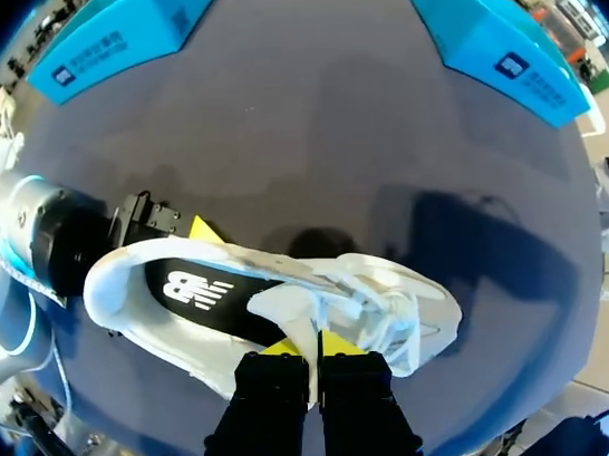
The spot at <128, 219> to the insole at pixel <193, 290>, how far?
Looks like 8.4cm.

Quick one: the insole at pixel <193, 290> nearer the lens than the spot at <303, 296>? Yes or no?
No.

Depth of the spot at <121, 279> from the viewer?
It's about 12.1cm away.

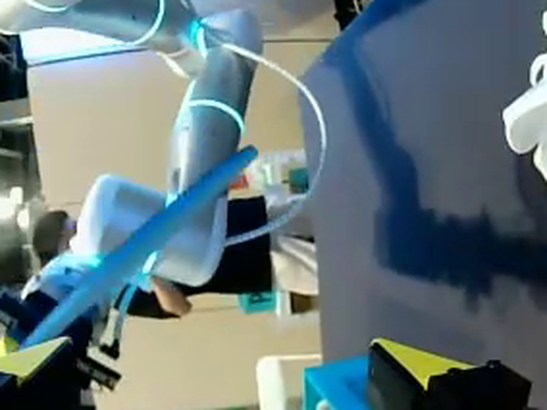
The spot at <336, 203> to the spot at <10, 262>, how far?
Looks like 708.2cm.

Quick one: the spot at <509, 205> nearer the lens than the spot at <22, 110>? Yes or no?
Yes.

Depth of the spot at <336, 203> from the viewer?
It's about 90.1cm away.

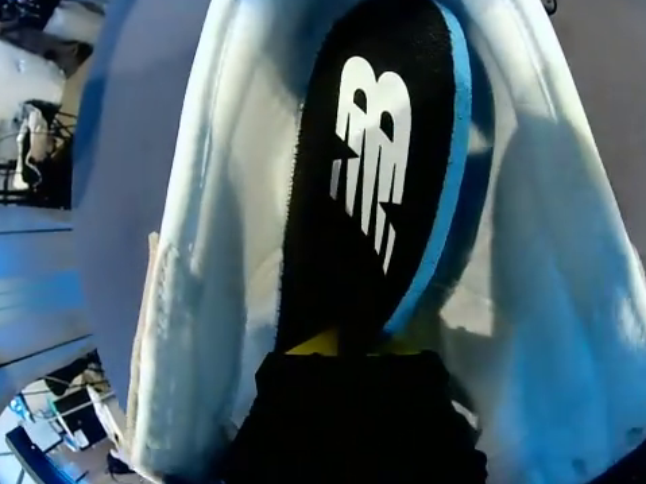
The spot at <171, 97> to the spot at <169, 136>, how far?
Looks like 2.9cm.

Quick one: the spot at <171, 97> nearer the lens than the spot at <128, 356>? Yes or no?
Yes.

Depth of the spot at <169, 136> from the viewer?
It's about 15.8cm away.

